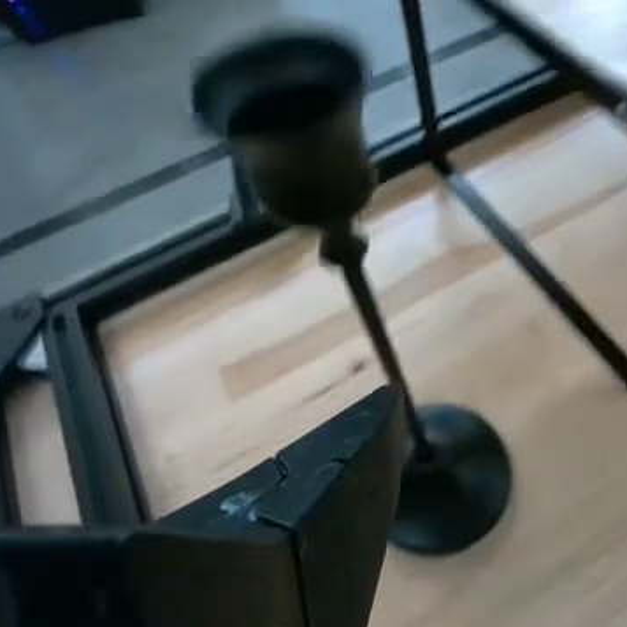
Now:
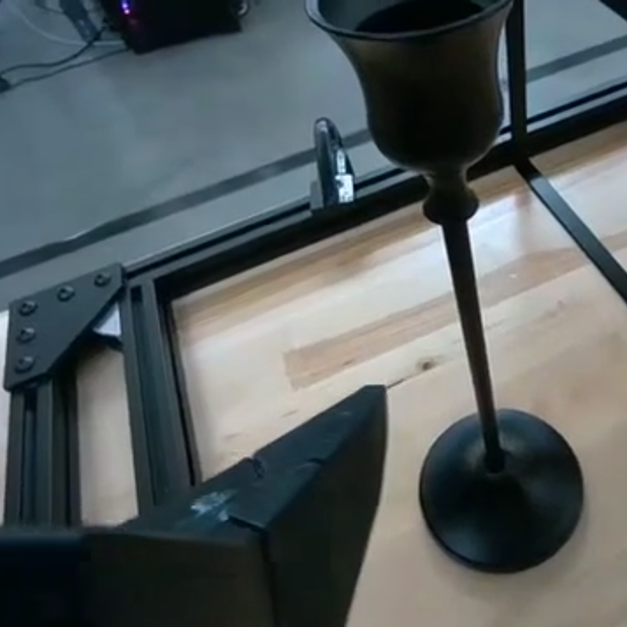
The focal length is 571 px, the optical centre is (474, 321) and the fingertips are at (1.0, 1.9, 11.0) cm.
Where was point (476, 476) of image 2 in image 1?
[409, 469]
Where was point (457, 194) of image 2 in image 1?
[349, 242]
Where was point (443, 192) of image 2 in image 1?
[336, 243]
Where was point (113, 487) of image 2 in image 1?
[55, 516]
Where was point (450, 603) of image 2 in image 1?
[396, 587]
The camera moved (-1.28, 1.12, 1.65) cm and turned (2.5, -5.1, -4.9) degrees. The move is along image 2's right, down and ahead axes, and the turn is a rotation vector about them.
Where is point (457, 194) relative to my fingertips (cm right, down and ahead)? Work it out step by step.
In image 1: (349, 242)
Lens distortion: small
With the camera's turn undone = (349, 242) rotated by (-2.5, 5.1, 4.9) degrees = (408, 260)
Disparity in y = 260 − 194 = 66 px
Pixels from centre = 260 − 321 = -61 px
Depth = (focal length × move down − pixels from centre × move ahead) ÷ disparity = (571 × 1.12 − (-61) × 1.65) ÷ 66 = (639.52 − (-100.65)) ÷ 66 = 740.17 ÷ 66 = 11.2 cm
Right of the camera = (x − centre x) × depth ÷ focal length = (457 − 474) × 11.2 ÷ 571 = -0.3 cm
Down from the camera = (y − centre y) × depth ÷ focal length = (194 − 321) × 11.2 ÷ 571 = -2.5 cm
Offset = (right, down, depth) − fingertips = (-0.3, -2.5, 11.2) − (1.0, 1.9, 11.0) = (-1.3, -4.4, 0.2) cm
Between the fingers? no
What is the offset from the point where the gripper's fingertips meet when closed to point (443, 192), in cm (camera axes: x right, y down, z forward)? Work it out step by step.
In image 1: (336, 243)
Lens distortion: small
With the camera's turn undone = (336, 243) rotated by (-2.5, 5.1, 4.9) degrees = (395, 260)
Disparity in y = 260 − 192 = 68 px
Pixels from centre = 260 − 321 = -61 px
Depth = (focal length × move down − pixels from centre × move ahead) ÷ disparity = (571 × 1.12 − (-61) × 1.65) ÷ 68 = (639.52 − (-100.65)) ÷ 68 = 740.17 ÷ 68 = 10.9 cm
Right of the camera = (x − centre x) × depth ÷ focal length = (443 − 474) × 10.9 ÷ 571 = -0.6 cm
Down from the camera = (y − centre y) × depth ÷ focal length = (192 − 321) × 10.9 ÷ 571 = -2.5 cm
Offset = (right, down, depth) − fingertips = (-0.6, -2.5, 10.9) − (1.0, 1.9, 11.0) = (-1.6, -4.4, -0.1) cm
Between the fingers? no
